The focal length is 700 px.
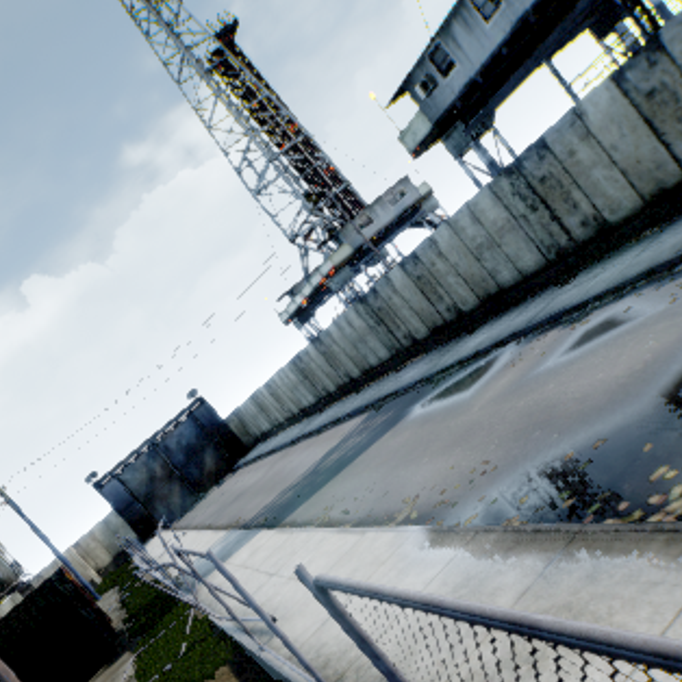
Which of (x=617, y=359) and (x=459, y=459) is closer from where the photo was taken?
(x=617, y=359)

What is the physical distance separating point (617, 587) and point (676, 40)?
42.1ft

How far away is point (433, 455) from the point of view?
47.3 ft

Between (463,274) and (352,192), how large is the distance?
33.4 meters

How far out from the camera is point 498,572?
7271mm

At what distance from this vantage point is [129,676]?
14.8 metres

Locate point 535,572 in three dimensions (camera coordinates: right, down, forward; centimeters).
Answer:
(191, 231, 674)

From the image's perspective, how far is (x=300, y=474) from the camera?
25631 millimetres

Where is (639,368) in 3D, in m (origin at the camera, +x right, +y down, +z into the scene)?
(4.31, 0.48, 10.50)

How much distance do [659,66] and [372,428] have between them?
490 inches

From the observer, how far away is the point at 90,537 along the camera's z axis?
4990cm

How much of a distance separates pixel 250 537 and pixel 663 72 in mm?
15171

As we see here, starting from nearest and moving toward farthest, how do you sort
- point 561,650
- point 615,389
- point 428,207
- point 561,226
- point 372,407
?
point 561,650, point 615,389, point 561,226, point 372,407, point 428,207

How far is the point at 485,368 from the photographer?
18.5 m

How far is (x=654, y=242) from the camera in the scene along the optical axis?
16329 millimetres

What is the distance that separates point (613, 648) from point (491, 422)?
40.2 feet

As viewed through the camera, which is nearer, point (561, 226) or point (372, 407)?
point (561, 226)

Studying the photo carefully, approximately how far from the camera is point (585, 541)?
21.7 feet

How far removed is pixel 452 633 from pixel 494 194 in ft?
52.5

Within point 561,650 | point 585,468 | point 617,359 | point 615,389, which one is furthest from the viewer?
point 617,359

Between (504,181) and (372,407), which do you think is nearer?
(504,181)

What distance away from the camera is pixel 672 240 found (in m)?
15.3

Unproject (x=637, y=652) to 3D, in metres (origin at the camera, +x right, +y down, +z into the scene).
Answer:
(0.62, 0.66, 1.41)
